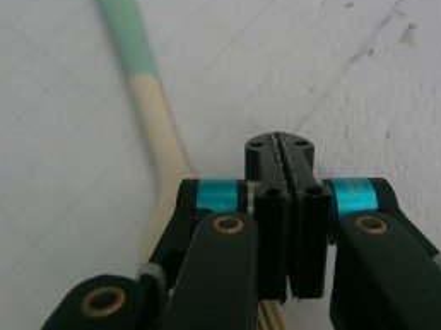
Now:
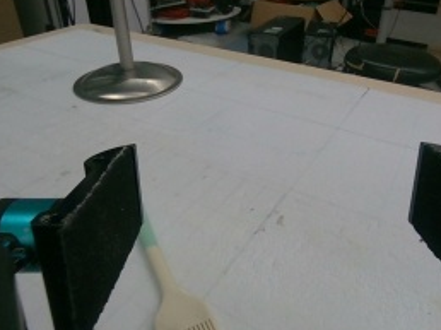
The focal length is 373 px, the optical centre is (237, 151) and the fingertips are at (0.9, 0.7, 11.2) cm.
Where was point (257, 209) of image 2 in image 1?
[360, 5]
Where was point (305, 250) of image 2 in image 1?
out of view
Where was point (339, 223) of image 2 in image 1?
out of view
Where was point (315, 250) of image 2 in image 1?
out of view
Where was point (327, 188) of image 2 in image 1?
out of view
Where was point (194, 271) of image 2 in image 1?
[222, 137]
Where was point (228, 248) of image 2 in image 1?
[295, 90]
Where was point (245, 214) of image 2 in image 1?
[334, 15]
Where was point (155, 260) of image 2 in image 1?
[148, 103]
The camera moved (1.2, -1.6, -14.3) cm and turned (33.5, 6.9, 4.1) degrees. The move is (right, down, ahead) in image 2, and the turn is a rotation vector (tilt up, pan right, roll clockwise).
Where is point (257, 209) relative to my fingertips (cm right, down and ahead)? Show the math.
Match in image 1: (360, 5)
Lens distortion: small
Without the rotation = (360, 5) rotated by (-33.5, -6.9, -4.1) degrees = (304, 226)
Disparity in x = 304 − 257 = 47 px
Pixels from centre = 304 − 237 = 67 px
Depth = (focal length × move right − pixels from centre × move ahead) ÷ disparity = (373 × 1.2 − 67 × (-14.3)) ÷ 47 = (447.6 − (-958.1)) ÷ 47 = 1405.7 ÷ 47 = 29.9 cm
Right of the camera = (x − centre x) × depth ÷ focal length = (257 − 237) × 29.9 ÷ 373 = 1.6 cm
Down from the camera = (y − centre y) × depth ÷ focal length = (209 − 151) × 29.9 ÷ 373 = 4.6 cm
Offset = (right, down, depth) − fingertips = (1.6, 4.6, 29.9) − (0.9, 0.7, 11.2) = (0.7, 3.9, 18.7) cm
If I closed now, would that point be between the fingertips? no
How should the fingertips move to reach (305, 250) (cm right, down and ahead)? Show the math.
Match in image 1: out of view, so can't triangulate
Depth by eye ≈ 26.1 cm
Right of the camera = (x − centre x) × depth ÷ focal length = (305 − 237) × 26.1 ÷ 373 = 4.8 cm
Down from the camera = (y − centre y) × depth ÷ focal length = (250 − 151) × 26.1 ÷ 373 = 6.9 cm
Offset = (right, down, depth) − fingertips = (4.8, 6.9, 26.1) − (0.9, 0.7, 11.2) = (3.9, 6.2, 14.9) cm
If I closed now, would that point be between the fingertips? no
